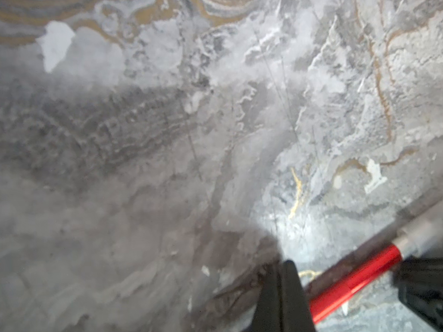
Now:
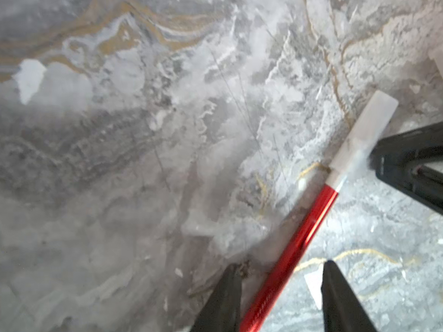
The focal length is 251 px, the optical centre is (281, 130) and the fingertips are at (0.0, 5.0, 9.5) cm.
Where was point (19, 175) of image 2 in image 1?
[38, 154]
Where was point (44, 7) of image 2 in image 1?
out of view
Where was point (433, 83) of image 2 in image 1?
out of view
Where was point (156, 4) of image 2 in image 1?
out of view
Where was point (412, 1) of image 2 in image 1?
out of view
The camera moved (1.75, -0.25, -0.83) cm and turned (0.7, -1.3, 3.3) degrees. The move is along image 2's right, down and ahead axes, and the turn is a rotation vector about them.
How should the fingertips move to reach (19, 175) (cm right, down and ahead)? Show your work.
In image 1: (38, 154)
Lens distortion: small
Without the rotation = (38, 154) rotated by (-0.7, 1.3, -3.3) degrees = (50, 170)
Parallax in x = 50 - 19 = 31 px
Pixels from centre = 50 - 281 = -231 px
Depth = (focal length × move right - pixels from centre × move ahead) / parallax = (251 × 1.75 - (-231) × (-0.83)) / 31 = (439.25 - 191.73) / 31 = 247.52 / 31 = 8.0 cm
Right of the camera ≈ -8.4 cm
Down from the camera ≈ 1.3 cm
Offset = (right, down, depth) - fingertips = (-8.4, 1.3, 8.0) - (0.0, 5.0, 9.5) = (-8.4, -3.7, -1.5) cm
Between the fingers? no
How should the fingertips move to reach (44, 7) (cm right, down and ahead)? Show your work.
In image 1: out of view, so can't triangulate
Depth ≈ 7.8 cm
Right of the camera ≈ -7.4 cm
Down from the camera ≈ -3.6 cm
Offset = (right, down, depth) - fingertips = (-7.4, -3.6, 7.8) - (0.0, 5.0, 9.5) = (-7.4, -8.6, -1.7) cm
Between the fingers? no
